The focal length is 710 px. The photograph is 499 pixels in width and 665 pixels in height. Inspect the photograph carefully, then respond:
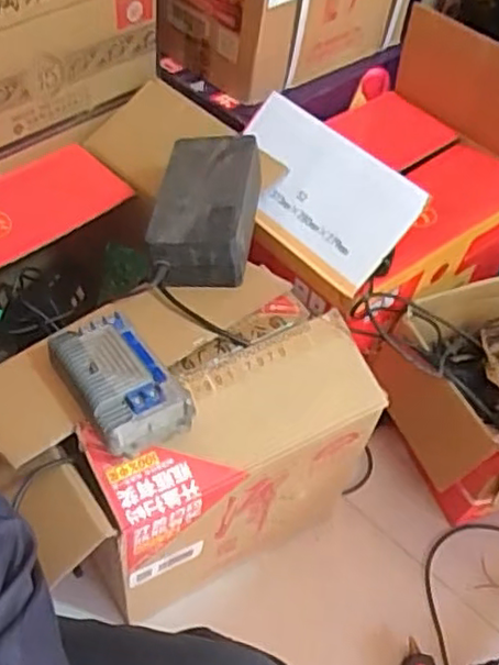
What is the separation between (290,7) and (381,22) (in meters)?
0.210

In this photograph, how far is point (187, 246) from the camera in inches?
30.18

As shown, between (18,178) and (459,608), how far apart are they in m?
0.797

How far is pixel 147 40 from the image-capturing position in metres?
0.994

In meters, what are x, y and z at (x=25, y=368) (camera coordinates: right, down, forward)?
(-0.238, 0.040, 0.720)

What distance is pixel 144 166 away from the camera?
96.8cm

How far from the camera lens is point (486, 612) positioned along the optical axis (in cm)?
90.6

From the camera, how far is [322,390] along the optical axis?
2.379 feet

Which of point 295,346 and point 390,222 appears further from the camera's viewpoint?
point 390,222

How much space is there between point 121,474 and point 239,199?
1.099ft

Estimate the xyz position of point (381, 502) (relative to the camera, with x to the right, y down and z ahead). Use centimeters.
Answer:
(17.9, 24.3, 100.2)

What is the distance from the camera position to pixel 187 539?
728 millimetres

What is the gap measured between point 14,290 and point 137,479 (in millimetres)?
496

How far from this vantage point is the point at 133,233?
976 millimetres

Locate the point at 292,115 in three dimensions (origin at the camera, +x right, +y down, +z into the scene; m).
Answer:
(0.048, -0.268, 0.927)

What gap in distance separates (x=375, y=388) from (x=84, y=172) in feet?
1.627

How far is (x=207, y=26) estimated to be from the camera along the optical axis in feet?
3.265

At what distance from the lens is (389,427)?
104.9cm

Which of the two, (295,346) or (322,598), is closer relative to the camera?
(295,346)

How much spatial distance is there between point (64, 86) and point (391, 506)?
0.720 meters
